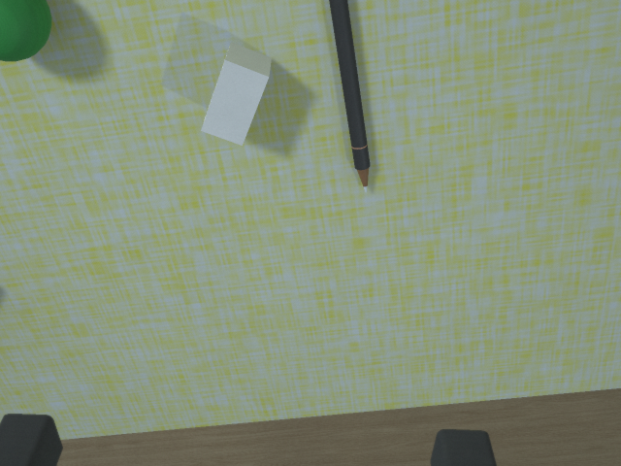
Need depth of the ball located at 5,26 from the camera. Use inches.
11.3 inches.
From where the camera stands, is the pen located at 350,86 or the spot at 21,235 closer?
The pen located at 350,86.
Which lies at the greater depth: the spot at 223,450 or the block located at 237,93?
The spot at 223,450.
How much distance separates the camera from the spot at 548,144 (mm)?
370 millimetres.
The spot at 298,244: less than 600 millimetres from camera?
Yes.
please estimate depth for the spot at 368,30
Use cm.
33.2 centimetres.
